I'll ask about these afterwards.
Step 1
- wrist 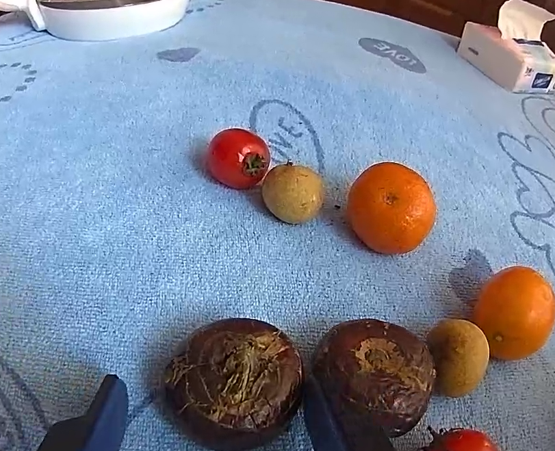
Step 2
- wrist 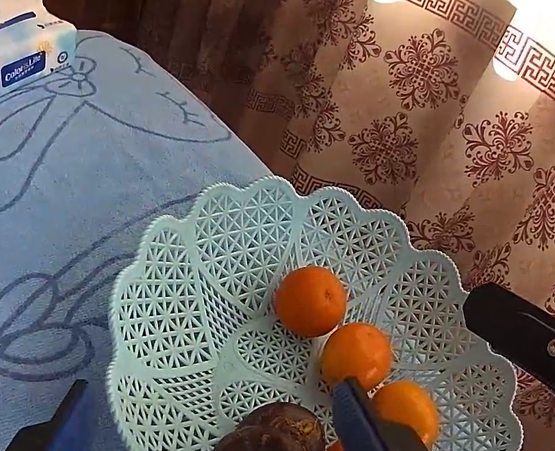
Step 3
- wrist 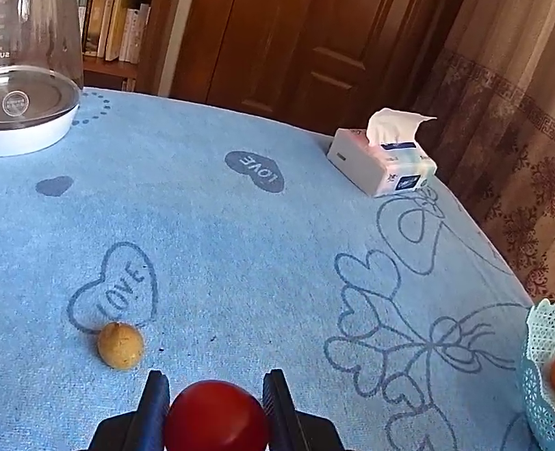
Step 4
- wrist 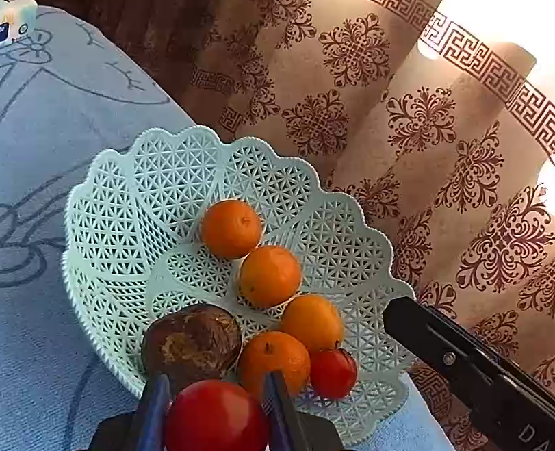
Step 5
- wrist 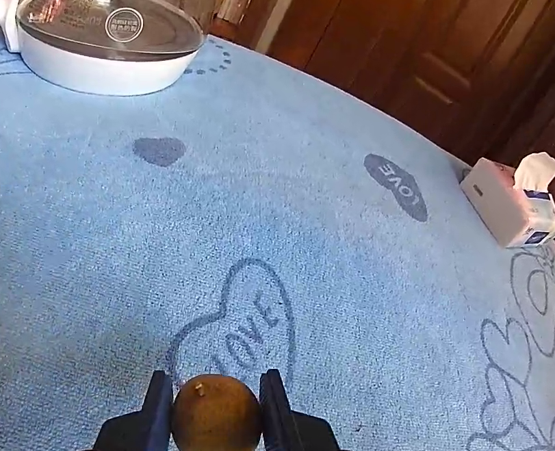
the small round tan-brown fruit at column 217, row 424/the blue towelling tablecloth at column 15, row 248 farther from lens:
blue towelling tablecloth
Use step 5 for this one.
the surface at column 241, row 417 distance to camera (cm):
11
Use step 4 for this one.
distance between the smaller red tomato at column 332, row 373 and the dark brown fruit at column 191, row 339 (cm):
8
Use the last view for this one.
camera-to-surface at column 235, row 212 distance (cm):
24
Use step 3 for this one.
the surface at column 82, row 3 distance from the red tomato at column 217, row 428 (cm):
131
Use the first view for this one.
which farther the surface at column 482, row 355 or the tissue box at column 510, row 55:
tissue box at column 510, row 55
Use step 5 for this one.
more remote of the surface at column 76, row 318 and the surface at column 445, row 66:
surface at column 445, row 66
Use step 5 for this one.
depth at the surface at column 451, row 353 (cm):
25
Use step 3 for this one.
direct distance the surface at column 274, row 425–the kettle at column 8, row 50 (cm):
37
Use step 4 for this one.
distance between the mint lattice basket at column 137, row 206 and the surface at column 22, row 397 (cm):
13
